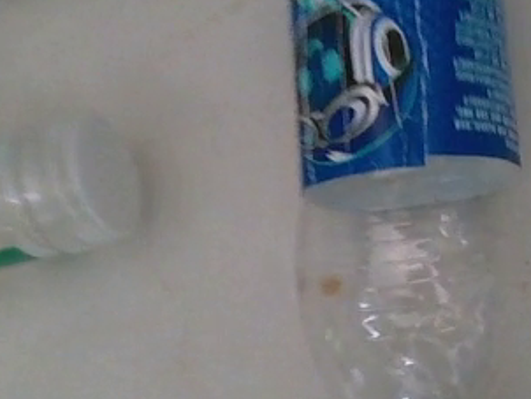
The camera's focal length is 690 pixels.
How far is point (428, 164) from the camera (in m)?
0.16
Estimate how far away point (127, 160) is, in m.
0.21
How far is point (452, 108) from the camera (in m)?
0.16
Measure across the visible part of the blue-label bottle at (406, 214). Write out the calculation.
Physical size ≈ 6.0 cm
Edge pixels: (300, 219), (494, 211)
Size in the image = √((494 - 300)² + (219 - 211)²) = 194 px
